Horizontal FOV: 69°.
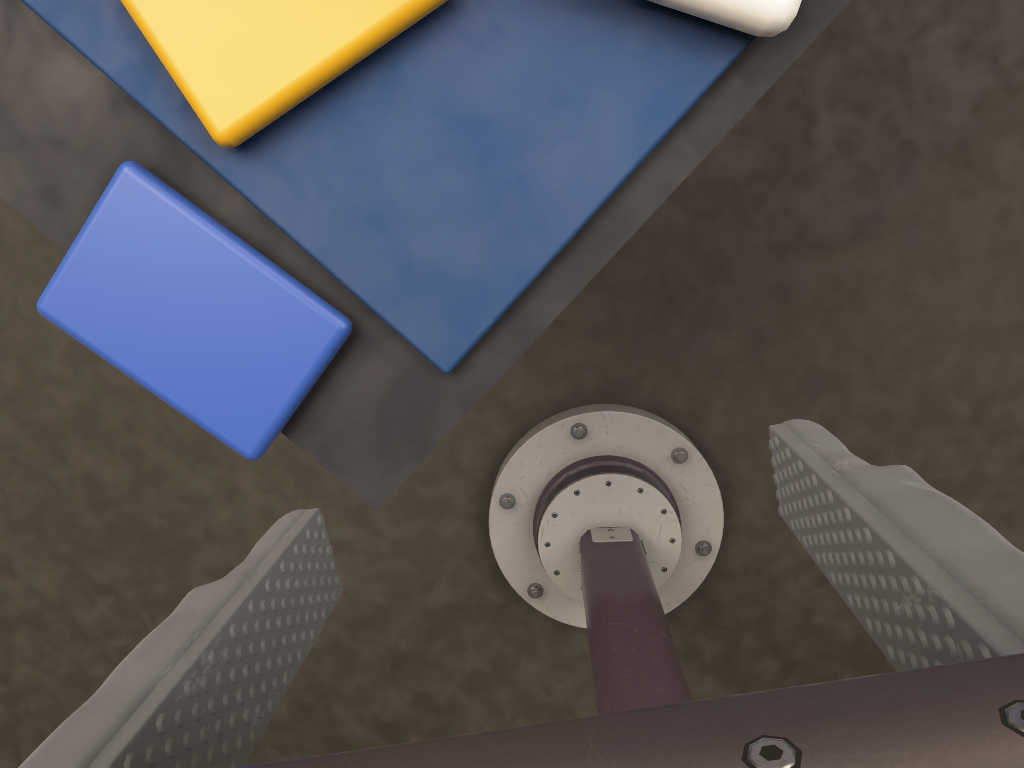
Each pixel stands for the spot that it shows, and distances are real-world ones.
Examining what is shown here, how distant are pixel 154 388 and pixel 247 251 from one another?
8.3cm

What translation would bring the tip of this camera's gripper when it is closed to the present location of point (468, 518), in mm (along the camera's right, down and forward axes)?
(-78, 184, 1003)

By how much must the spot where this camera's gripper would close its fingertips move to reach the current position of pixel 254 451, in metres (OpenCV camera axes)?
(-0.136, 0.002, 0.184)

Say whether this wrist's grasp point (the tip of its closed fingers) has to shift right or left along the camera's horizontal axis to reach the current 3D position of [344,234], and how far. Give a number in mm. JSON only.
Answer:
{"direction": "left", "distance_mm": 87}

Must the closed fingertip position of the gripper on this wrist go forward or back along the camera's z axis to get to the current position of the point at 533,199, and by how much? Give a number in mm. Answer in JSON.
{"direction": "forward", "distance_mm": 158}

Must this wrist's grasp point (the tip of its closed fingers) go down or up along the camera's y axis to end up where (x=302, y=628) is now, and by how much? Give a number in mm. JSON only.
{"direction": "down", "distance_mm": 22}

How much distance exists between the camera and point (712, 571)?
3.913ft

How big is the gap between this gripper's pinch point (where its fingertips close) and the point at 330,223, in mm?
217

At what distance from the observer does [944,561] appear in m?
0.10

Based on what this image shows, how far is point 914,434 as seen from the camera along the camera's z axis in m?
1.13

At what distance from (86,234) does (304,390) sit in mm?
123

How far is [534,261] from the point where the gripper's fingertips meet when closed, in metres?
0.19

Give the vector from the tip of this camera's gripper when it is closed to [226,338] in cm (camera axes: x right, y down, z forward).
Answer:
(-14.5, -5.3, 17.1)

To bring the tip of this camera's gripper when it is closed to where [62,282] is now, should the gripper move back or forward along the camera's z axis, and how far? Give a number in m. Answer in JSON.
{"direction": "forward", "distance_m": 0.168}

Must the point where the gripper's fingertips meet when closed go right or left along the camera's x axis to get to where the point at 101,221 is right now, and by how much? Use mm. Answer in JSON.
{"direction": "left", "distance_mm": 200}

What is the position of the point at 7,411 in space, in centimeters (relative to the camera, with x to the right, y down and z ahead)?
(-80.1, 4.4, 117.2)

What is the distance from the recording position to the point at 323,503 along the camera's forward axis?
1189 millimetres

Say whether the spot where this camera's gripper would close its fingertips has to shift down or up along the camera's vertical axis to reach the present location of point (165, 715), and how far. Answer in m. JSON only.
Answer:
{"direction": "down", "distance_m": 0.018}

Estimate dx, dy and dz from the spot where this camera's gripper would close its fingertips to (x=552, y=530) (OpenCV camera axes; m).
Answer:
(0.050, 0.180, 0.885)

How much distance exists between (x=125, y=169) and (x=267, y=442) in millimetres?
142
